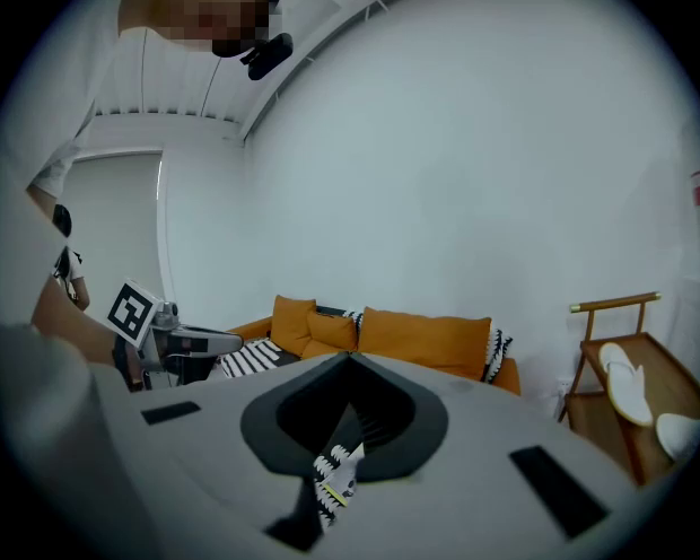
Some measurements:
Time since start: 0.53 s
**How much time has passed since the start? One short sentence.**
0.53 s has passed since the start.

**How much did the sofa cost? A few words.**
Can't tell from the photo.

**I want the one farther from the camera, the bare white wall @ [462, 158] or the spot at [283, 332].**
The spot at [283, 332].

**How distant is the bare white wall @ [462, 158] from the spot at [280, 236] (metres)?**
Approx. 1.37 meters.

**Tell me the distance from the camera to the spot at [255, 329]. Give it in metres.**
Approx. 1.33 meters.

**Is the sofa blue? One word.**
No

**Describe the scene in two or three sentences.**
A wide-angle view shows a room with plain white walls and an orange sofa with cushions and black-and-white patterned fabric. A wooden rack on the right holds white slippers, and a person on the left is beside a device with a black-and-white square marker. A grey surface with a dark opening fills the foreground.

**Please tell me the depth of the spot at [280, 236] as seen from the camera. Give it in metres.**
Approx. 1.39 meters.

